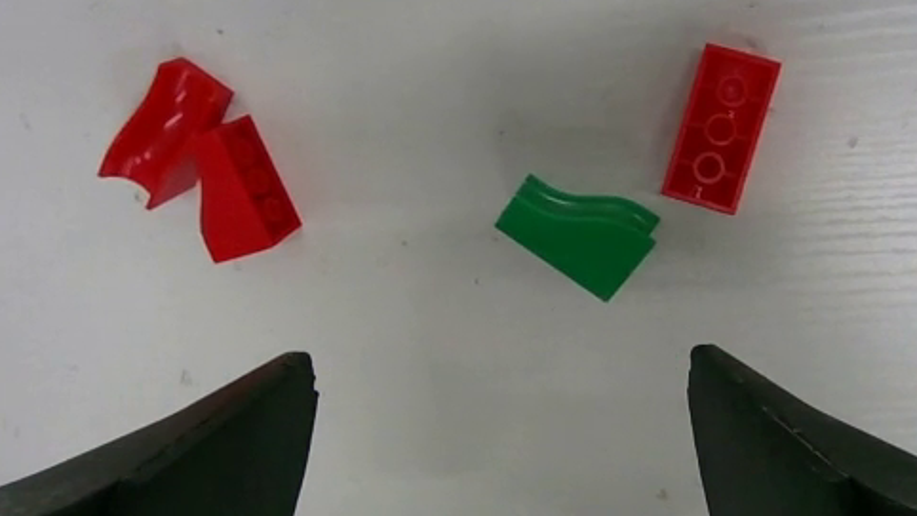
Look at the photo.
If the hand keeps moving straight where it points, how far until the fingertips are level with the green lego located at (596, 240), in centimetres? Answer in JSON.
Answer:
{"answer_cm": 3.0}
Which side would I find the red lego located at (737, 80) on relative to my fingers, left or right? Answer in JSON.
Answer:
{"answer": "right"}
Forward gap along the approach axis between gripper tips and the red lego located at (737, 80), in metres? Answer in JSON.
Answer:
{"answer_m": 0.044}
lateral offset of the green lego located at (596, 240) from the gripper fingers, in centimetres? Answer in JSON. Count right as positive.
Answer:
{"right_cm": 2.1}
